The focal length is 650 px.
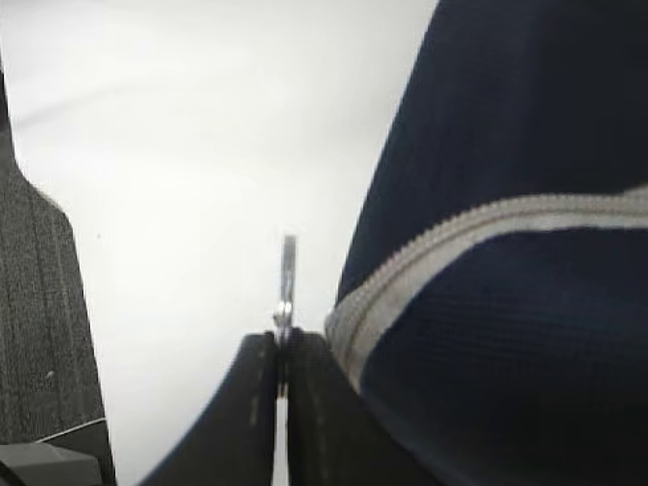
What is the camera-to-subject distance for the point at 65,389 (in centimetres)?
113.1

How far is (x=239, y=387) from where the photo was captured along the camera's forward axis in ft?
0.31

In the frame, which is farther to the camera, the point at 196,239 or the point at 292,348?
the point at 196,239

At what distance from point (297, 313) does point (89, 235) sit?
0.13 metres

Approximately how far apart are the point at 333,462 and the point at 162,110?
34.6cm

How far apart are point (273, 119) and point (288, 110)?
0.034 ft

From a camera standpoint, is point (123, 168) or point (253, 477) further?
point (123, 168)

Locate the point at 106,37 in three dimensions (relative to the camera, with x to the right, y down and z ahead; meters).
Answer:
(-0.144, -0.136, 0.425)

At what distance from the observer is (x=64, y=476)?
2.845 feet

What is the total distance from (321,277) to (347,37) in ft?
0.53

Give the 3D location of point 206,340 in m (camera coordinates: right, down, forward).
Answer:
(-0.058, 0.049, 0.319)

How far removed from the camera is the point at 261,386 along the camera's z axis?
0.10 meters

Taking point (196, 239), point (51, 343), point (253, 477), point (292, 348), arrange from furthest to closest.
point (51, 343) > point (196, 239) > point (292, 348) > point (253, 477)

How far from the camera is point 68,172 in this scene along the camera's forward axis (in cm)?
37.6

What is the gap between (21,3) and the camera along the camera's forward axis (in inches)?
17.71

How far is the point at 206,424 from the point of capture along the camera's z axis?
0.09 m

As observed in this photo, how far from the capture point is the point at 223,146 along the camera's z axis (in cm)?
37.3

